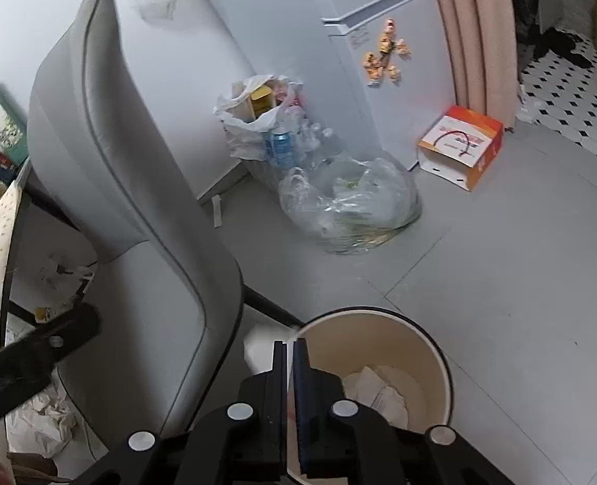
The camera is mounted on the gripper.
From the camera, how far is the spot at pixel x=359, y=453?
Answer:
5.9 cm.
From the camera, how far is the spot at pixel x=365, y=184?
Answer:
76.8 cm.
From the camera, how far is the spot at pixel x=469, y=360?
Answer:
64.0 cm.
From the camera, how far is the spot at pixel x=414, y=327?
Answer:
35.2 cm.
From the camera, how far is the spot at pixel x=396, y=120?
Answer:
84.5 cm.
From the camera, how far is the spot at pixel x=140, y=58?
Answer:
83.5 cm.
